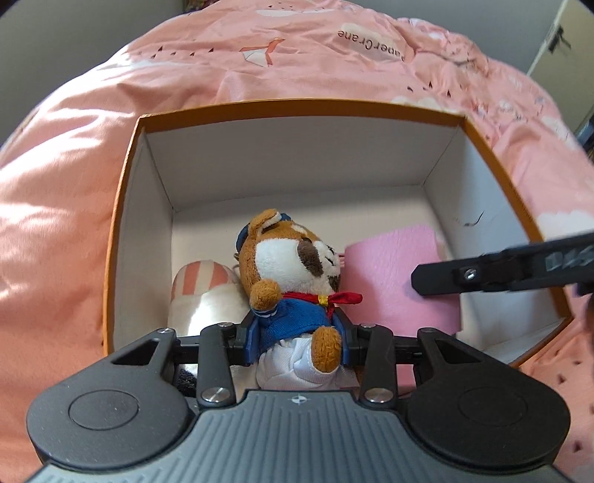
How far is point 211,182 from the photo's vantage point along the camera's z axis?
243 mm

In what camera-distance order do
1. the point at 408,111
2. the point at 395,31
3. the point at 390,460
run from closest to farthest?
1. the point at 390,460
2. the point at 408,111
3. the point at 395,31

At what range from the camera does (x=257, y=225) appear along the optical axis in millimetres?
153

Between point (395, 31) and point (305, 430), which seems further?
point (395, 31)

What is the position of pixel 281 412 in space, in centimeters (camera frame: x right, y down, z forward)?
(-0.4, 3.7, 5.6)

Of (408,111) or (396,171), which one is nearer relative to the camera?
(408,111)

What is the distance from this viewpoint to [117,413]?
0.150 feet

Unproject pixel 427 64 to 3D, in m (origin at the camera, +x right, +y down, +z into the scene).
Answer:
(0.292, -0.425, 0.489)

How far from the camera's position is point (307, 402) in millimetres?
61

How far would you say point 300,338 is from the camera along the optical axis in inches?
4.67

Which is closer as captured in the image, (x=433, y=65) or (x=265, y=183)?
(x=265, y=183)

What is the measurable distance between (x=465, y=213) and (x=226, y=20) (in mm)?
612

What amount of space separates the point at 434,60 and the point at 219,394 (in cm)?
74.4

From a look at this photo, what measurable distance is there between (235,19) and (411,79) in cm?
41.4

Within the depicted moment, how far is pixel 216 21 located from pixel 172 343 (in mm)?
657

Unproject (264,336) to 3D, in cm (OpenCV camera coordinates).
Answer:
(-1.6, 3.9, 12.2)

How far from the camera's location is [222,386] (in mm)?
65

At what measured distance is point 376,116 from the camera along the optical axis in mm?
198

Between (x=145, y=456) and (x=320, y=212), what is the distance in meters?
0.258

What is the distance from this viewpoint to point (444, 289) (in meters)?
0.148

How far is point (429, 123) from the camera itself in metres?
0.215

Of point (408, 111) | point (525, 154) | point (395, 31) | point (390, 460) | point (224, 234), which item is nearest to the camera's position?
point (390, 460)

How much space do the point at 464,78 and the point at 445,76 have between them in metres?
0.080
